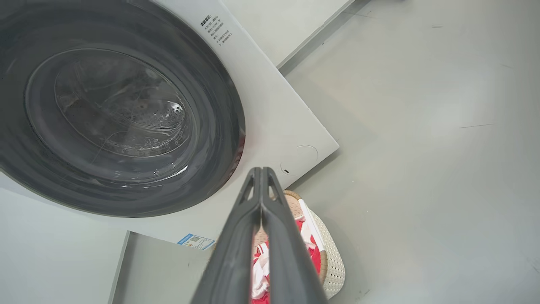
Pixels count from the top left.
Input: In terms of distance from the camera, does the spot at pixel 396,194 exceed the spot at pixel 209,24?
Output: yes
Input: Verify: the spot at pixel 313,166 has smaller depth from the camera than the spot at pixel 481,172.
Output: no
Input: What's the camera's distance to the spot at pixel 352,73? I need it in centimeters. No need to be exact. Use a full sentence.
Output: From the lens, the spot at pixel 352,73 is about 73 cm away.
Input: How far into the scene is the spot at pixel 493,274, counting from the camera? I need it in centimeters. No need to be exact. Use a full sentence.
Output: The image puts the spot at pixel 493,274 at a depth of 28 cm.
